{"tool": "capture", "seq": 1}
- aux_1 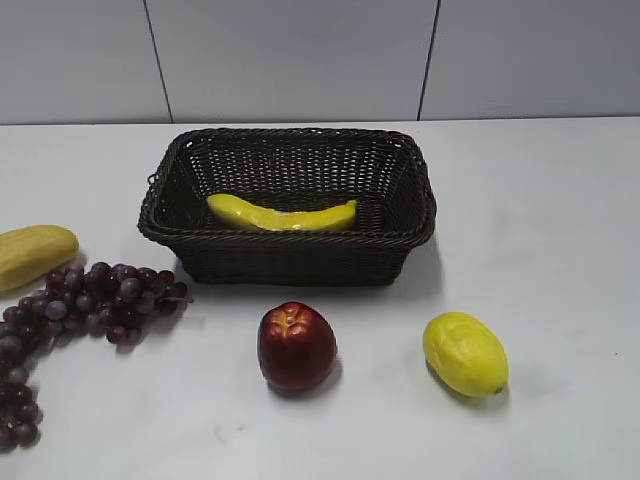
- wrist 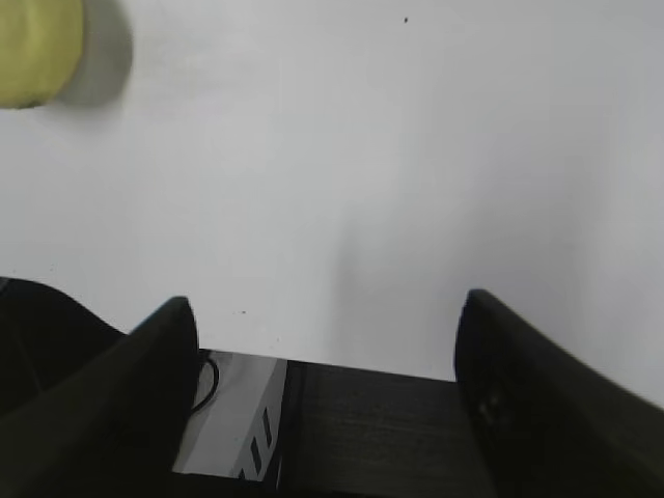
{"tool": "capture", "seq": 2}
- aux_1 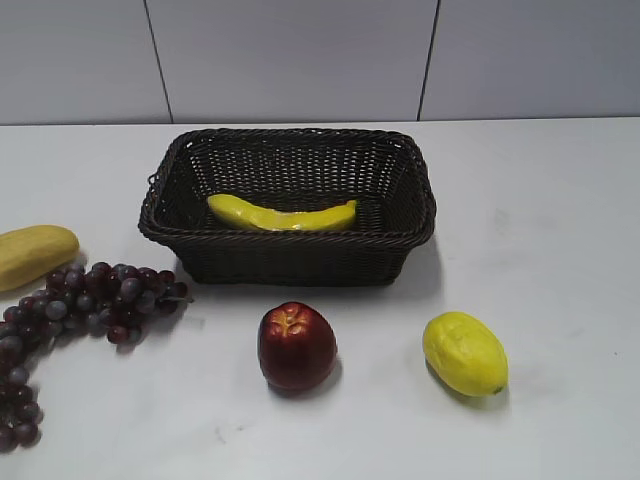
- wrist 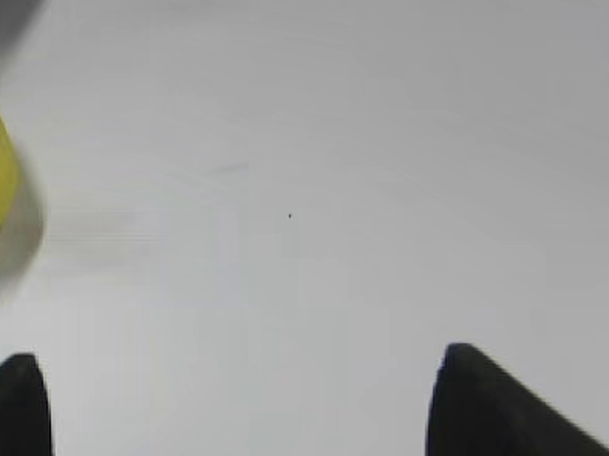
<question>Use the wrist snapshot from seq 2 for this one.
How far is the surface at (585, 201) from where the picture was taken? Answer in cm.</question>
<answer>39.2 centimeters.</answer>
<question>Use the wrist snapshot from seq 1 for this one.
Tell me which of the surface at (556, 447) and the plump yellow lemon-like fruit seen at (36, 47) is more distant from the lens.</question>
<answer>The plump yellow lemon-like fruit seen at (36, 47).</answer>
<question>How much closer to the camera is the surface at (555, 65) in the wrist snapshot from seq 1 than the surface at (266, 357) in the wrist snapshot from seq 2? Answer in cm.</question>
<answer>11.2 centimeters.</answer>
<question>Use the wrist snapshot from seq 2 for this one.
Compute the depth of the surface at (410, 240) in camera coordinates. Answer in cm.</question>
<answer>37.8 centimeters.</answer>
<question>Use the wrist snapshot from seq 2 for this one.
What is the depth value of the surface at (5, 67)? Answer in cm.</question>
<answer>42.0 centimeters.</answer>
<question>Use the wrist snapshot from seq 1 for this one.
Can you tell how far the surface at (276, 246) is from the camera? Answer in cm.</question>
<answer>26.3 centimeters.</answer>
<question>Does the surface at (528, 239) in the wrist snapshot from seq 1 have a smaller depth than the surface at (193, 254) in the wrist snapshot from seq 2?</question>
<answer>Yes.</answer>
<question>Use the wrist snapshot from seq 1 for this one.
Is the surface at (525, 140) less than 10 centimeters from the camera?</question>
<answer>No.</answer>
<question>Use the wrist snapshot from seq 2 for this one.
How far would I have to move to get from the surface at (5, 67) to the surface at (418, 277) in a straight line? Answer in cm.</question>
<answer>25.5 centimeters.</answer>
